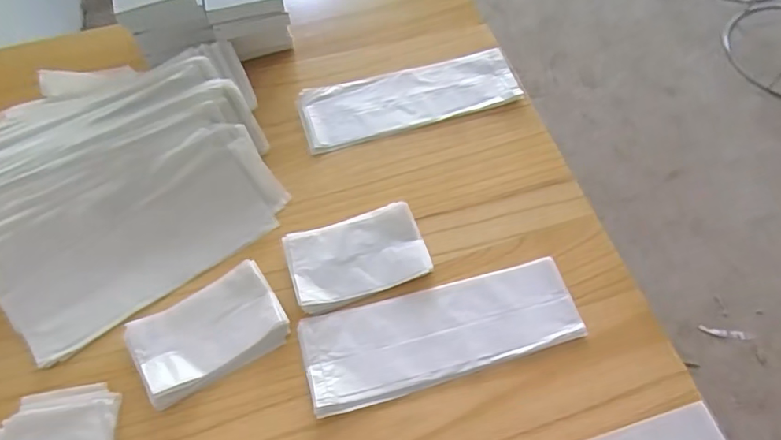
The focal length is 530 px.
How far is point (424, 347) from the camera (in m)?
0.477
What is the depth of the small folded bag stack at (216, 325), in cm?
47.9
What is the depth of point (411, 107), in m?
0.621
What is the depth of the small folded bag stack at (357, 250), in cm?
51.6
